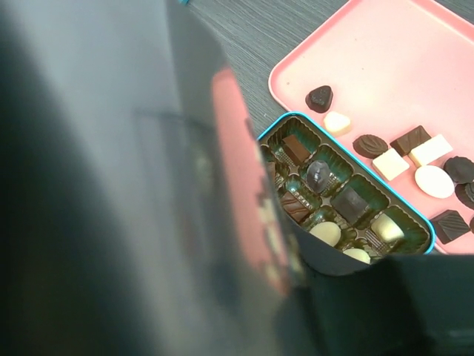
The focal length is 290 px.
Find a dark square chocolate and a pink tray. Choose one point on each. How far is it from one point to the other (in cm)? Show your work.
Dark square chocolate: pixel (449, 225), depth ≈ 28.8 cm
Pink tray: pixel (395, 58), depth ≈ 34.6 cm
Offset in the image plane ≈ 19.2 cm
Depth offset = 34.6 - 28.8 = 5.8 cm
Straight-line distance = √(offset in the image plane² + depth offset²) = √(19.2² + 5.8²) = 20.1 cm
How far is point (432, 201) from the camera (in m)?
0.303
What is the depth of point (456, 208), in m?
0.298
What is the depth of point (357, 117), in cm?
33.7
